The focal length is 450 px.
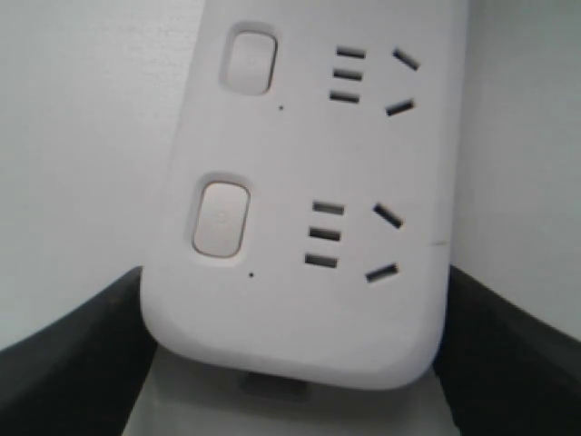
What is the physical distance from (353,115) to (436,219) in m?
0.03

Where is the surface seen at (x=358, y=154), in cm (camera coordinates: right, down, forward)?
(1.5, -1.0, 10.0)

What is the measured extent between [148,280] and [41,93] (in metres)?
0.08

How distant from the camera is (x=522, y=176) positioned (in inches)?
5.48

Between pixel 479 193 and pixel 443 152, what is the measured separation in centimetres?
4.4

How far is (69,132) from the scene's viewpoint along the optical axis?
0.450 ft

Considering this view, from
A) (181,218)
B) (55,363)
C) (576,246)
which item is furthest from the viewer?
(576,246)

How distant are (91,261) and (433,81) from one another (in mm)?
104

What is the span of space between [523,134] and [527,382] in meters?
0.09

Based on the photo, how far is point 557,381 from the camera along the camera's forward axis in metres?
0.07

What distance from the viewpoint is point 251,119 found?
0.348 feet

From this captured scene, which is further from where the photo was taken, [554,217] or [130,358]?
[554,217]

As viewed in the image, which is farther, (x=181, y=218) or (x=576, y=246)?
(x=576, y=246)

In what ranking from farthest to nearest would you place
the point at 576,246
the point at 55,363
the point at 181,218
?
1. the point at 576,246
2. the point at 181,218
3. the point at 55,363

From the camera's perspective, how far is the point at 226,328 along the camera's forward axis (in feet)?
0.30

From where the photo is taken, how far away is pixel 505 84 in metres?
0.15

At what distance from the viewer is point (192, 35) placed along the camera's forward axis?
14.6 cm

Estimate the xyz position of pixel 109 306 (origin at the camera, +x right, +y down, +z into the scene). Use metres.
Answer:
(-0.036, 0.022, 0.090)

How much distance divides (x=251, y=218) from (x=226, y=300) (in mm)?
18

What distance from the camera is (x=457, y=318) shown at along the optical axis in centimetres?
9.9

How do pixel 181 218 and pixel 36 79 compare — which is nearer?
pixel 181 218

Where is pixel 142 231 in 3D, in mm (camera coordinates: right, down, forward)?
(-43, 10, 131)

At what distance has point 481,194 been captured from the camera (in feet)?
0.45
